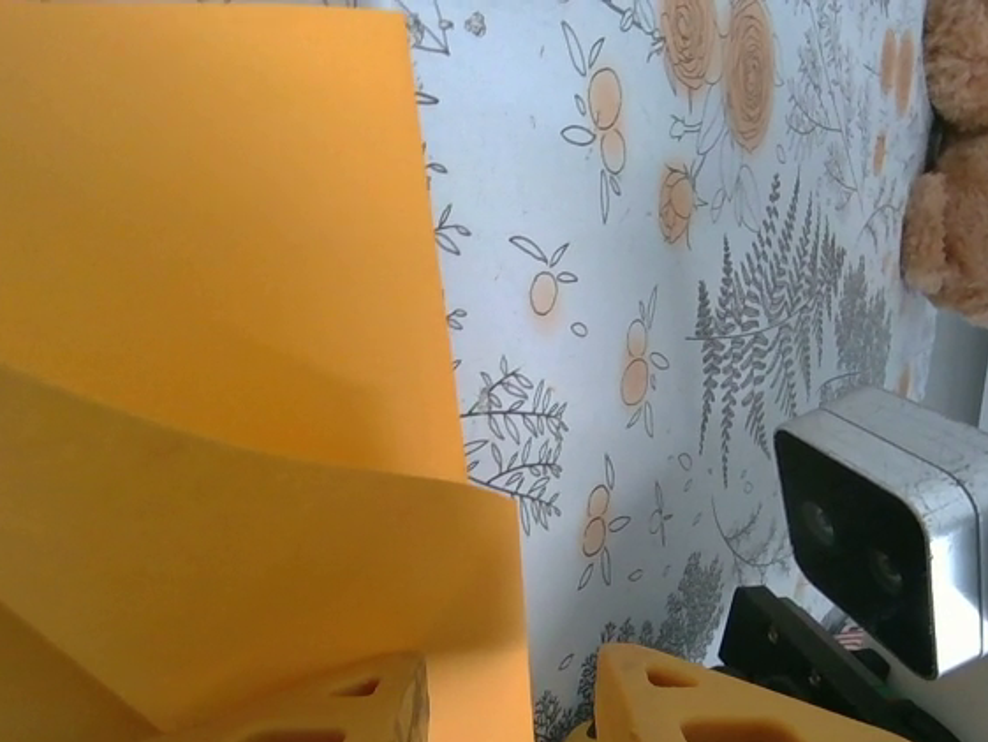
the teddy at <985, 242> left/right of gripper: Right
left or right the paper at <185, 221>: Left
